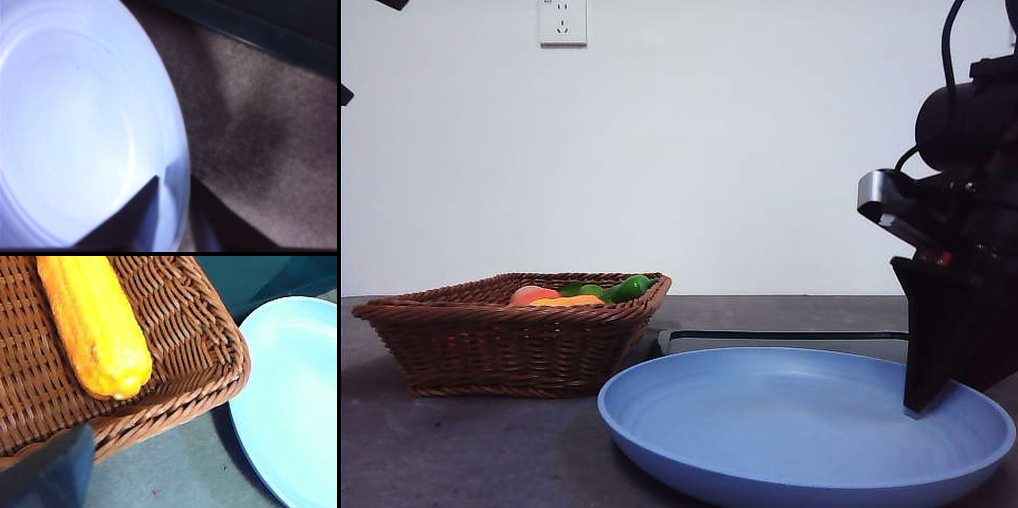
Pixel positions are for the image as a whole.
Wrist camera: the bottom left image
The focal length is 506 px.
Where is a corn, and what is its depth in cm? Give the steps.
Position in the image: (91, 306)
Opposite edges: (54, 322), (125, 294)
Size in pixels = sqrt((125 - 54)^2 + (322 - 294)^2) = 76 px
Real size: about 4.5 cm
Distance from the camera = focal length * real size / size in pixels = 506 * 4.5 / 76 = 30.0 cm
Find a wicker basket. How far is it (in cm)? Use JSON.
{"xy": [201, 379], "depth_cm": 31.9}
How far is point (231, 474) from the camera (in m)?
0.348
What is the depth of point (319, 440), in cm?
39.5
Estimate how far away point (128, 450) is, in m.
0.323
